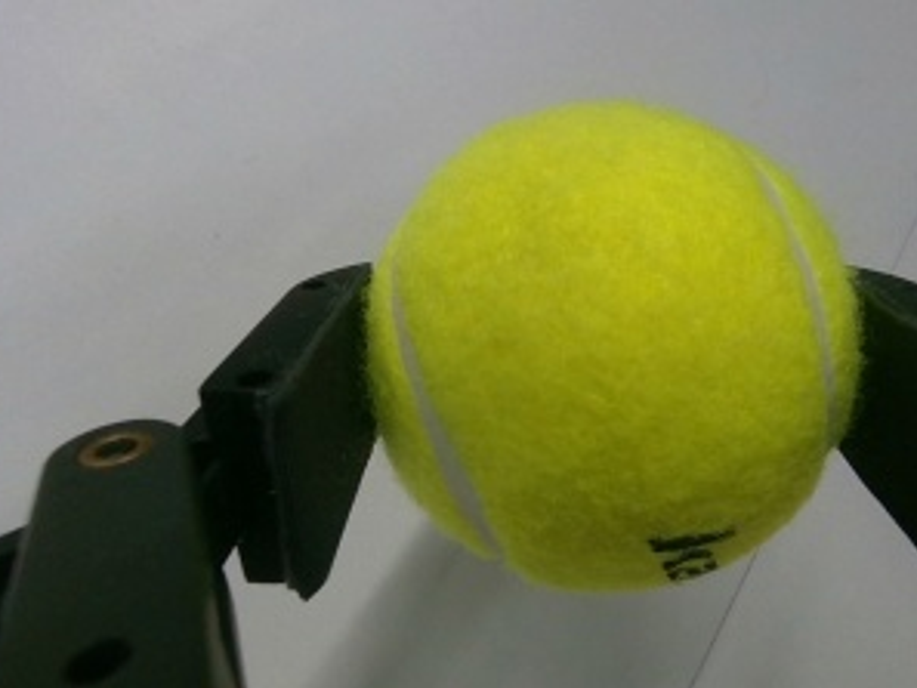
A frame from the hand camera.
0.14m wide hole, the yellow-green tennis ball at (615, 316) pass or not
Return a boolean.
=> True
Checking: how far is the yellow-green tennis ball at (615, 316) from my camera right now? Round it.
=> 7cm
